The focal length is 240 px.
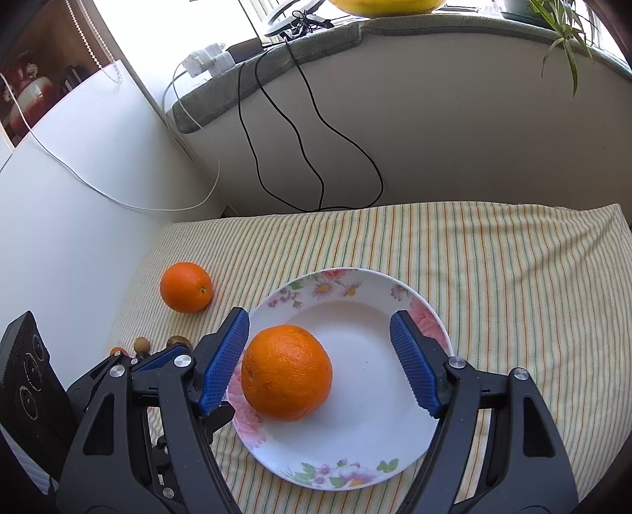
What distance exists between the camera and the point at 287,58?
0.275m

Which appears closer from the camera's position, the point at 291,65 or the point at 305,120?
the point at 291,65

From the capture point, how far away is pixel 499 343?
14.5 centimetres

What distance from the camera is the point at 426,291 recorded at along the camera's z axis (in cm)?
19.8

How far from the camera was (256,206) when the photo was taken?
0.581 meters

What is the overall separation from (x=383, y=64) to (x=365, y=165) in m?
0.192

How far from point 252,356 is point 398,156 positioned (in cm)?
37.7

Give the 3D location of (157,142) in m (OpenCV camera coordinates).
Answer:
(-0.365, -0.246, 0.427)

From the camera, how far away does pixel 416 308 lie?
0.164 m

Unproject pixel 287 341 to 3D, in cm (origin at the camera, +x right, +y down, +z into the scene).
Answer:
(-1.9, 5.8, 14.8)

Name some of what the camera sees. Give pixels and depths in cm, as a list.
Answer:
- white floral plate (371,426): 14.2 cm
- striped cloth (513,285): 16.3 cm
- orange (286,372): 13.2 cm

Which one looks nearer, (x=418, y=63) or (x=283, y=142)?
(x=418, y=63)

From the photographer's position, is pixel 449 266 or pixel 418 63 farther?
pixel 418 63

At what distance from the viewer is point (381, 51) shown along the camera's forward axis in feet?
0.782

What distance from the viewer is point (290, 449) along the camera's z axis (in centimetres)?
13.9

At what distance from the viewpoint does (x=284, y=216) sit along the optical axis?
1.061ft

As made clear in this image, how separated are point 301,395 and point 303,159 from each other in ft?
1.266

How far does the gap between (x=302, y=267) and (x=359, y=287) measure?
84mm
